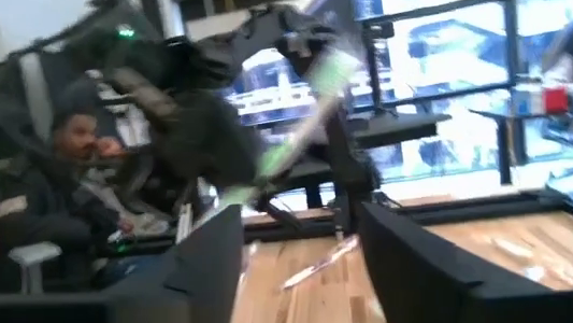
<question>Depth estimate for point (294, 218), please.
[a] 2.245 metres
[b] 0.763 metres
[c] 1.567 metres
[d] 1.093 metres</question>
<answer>b</answer>
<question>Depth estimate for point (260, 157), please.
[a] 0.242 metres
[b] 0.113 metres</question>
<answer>a</answer>
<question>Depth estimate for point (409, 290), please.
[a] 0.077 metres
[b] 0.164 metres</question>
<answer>a</answer>
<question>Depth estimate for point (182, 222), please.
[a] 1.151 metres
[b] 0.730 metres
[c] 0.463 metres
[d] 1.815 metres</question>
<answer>b</answer>
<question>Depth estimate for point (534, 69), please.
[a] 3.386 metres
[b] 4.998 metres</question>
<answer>a</answer>
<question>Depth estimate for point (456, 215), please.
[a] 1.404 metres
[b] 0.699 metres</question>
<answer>b</answer>
